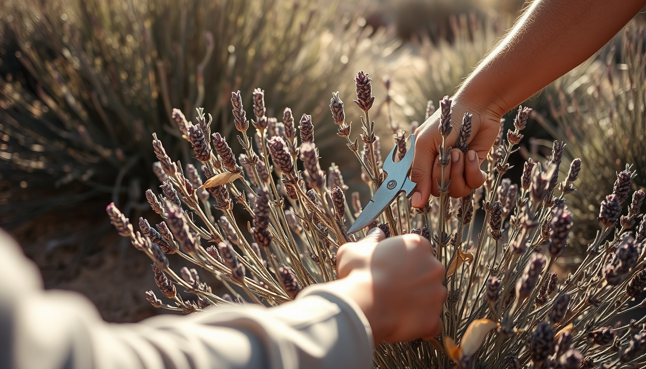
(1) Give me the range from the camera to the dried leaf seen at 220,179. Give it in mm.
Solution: 655
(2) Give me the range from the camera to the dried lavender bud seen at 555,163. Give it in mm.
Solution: 673
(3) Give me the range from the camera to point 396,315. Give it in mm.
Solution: 550
